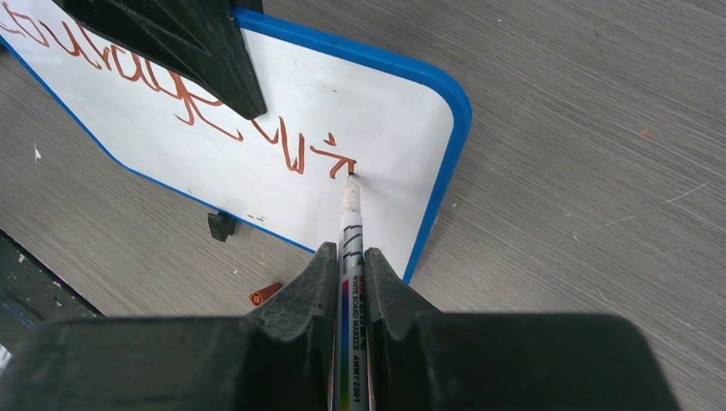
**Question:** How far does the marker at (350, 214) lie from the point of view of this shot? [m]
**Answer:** 0.159 m.

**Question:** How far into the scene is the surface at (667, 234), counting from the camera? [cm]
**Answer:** 27.4 cm.

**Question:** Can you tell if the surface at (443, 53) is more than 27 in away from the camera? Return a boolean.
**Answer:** False

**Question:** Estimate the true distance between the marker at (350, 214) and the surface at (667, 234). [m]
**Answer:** 0.261 m.

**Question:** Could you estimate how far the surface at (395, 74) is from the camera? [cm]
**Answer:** 12.6 cm.

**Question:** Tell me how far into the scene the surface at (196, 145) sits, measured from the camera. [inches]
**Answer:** 9.6 in.

